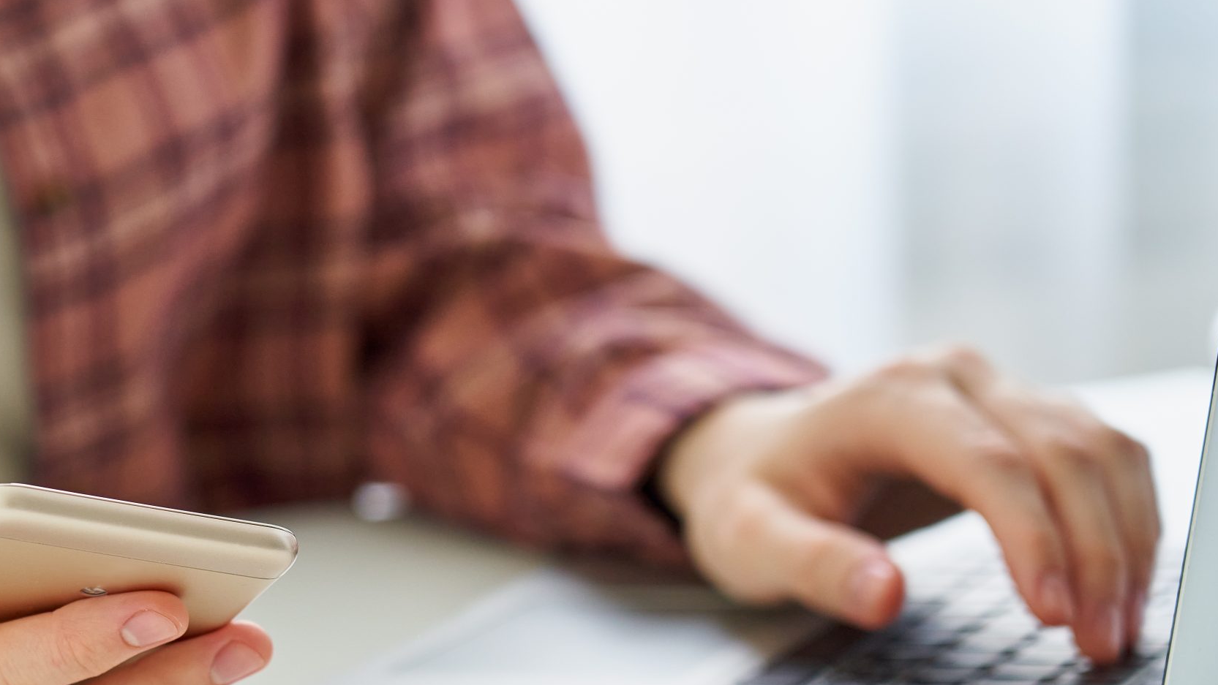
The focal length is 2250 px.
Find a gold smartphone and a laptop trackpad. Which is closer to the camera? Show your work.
Gold smartphone: pixel (61, 568), depth ≈ 40.9 cm
Laptop trackpad: pixel (603, 631), depth ≈ 61.1 cm
Comparison: 40.9 < 61.1
Closer to the camera: gold smartphone
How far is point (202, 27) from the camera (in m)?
0.798
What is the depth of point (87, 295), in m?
0.756
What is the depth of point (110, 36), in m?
0.767
